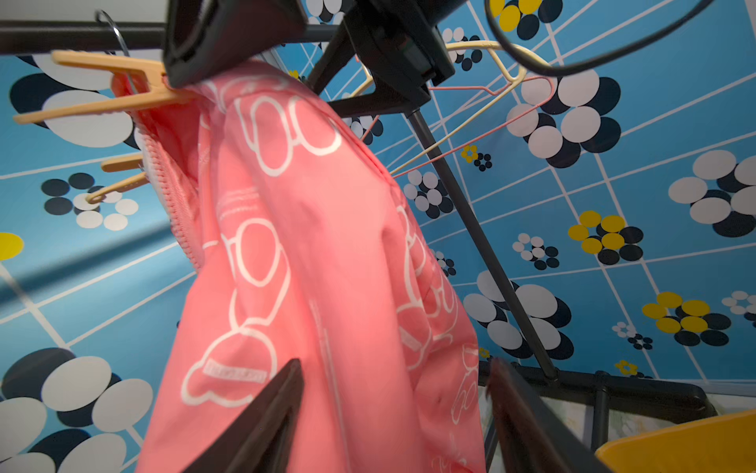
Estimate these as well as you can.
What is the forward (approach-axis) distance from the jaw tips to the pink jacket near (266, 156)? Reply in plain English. The approach-axis offset between the TCP and the pink jacket near (266, 156) is 3.9 cm.
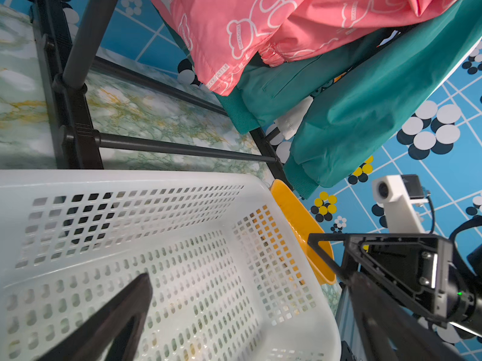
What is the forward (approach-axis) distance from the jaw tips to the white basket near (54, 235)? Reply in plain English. The approach-axis offset between the TCP and the white basket near (54, 235) is 6.5 cm.
